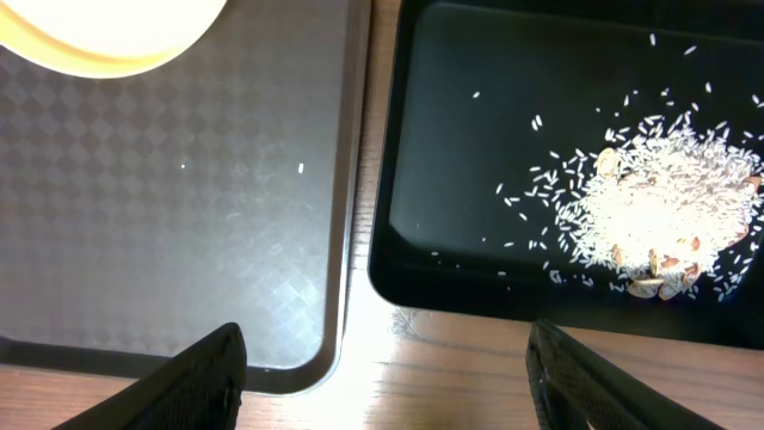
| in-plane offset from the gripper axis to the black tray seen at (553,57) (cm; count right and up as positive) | +10, +6 |
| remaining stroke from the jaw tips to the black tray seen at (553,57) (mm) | 175 |
